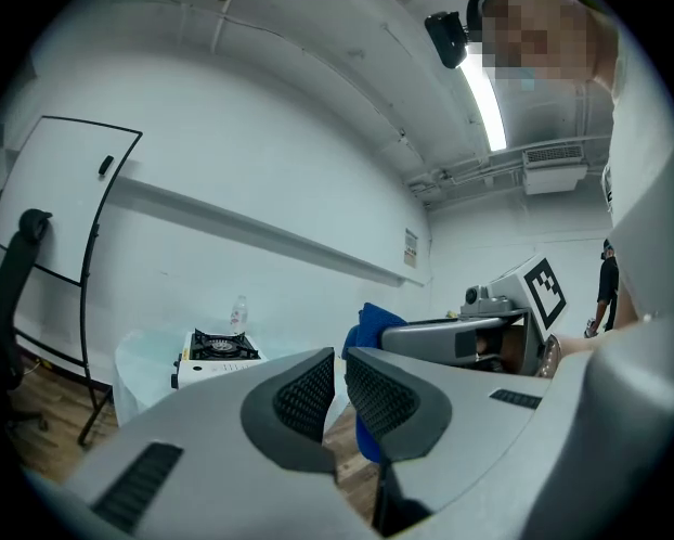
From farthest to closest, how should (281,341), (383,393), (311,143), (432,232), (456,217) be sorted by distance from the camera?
1. (432,232)
2. (456,217)
3. (311,143)
4. (281,341)
5. (383,393)

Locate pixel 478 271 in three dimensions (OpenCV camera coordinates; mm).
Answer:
(2169, 28, 2054)

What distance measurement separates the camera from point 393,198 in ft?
7.01

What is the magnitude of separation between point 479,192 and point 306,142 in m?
2.87

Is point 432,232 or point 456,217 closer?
point 456,217

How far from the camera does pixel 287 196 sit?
1174 mm

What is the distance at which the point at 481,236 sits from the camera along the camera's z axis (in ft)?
6.86

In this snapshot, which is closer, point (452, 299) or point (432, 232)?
point (452, 299)

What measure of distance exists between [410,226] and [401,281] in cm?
87.8

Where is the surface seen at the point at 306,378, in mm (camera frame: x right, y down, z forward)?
(-16, 55, 73)

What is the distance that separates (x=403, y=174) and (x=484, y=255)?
180.6cm

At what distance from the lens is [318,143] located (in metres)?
1.35

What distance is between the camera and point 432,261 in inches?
107.15

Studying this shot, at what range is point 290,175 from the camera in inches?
46.84

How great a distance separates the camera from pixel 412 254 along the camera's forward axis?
2.40 metres

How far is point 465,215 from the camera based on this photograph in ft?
7.72

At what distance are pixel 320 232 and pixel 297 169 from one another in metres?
0.57

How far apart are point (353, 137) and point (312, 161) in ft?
2.81

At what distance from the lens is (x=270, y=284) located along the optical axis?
1.23 meters

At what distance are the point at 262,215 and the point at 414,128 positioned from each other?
6.837 ft

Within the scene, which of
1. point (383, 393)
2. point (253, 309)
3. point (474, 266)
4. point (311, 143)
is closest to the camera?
point (383, 393)

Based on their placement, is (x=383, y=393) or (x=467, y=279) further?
(x=467, y=279)

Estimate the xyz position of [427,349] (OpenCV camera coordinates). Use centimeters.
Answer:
(6.6, 5.8, 10.4)
